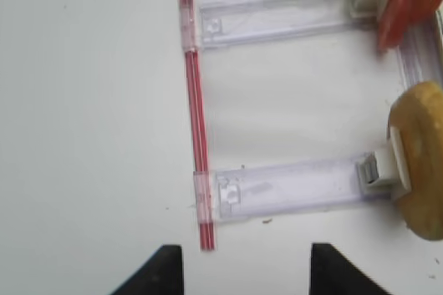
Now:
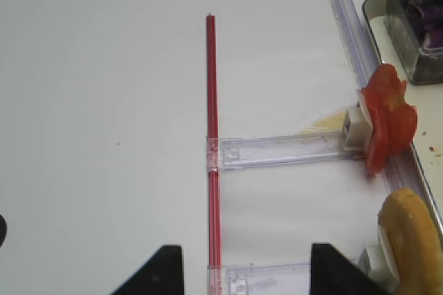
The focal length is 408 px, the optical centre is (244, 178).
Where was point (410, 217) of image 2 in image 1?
[437, 127]
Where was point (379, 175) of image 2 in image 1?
[392, 51]
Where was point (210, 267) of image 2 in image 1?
[196, 173]
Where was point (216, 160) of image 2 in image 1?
[193, 36]
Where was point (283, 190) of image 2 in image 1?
[277, 74]
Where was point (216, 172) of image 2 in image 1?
[194, 52]
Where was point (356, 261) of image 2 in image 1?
[359, 161]
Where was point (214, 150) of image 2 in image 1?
[190, 21]
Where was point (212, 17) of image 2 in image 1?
out of view
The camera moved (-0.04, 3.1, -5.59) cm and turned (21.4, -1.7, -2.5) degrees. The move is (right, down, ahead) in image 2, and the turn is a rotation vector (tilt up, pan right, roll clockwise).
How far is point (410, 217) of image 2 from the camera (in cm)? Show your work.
In image 1: (437, 127)
Lens distortion: small
With the camera's turn undone = (437, 127) rotated by (-21.4, 1.7, 2.5) degrees = (457, 291)
Disparity in y = 291 - 217 = 74 px
Pixels from centre = 291 - 178 = 113 px
Depth = (focal length * move down - pixels from centre * move ahead) / disparity = (408 * 3.1 - 113 * (-5.59)) / 74 = (1264.8 - (-631.67)) / 74 = 1896.47 / 74 = 25.6 cm
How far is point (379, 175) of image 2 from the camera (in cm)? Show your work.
In image 1: (392, 51)
Lens distortion: small
With the camera's turn undone = (392, 51) rotated by (-21.4, 1.7, 2.5) degrees = (402, 213)
Disparity in y = 213 - 175 = 38 px
Pixels from centre = 213 - 178 = 35 px
Depth = (focal length * move down - pixels from centre * move ahead) / disparity = (408 * 3.1 - 35 * (-5.59)) / 38 = (1264.8 - (-195.65)) / 38 = 1460.45 / 38 = 38.4 cm
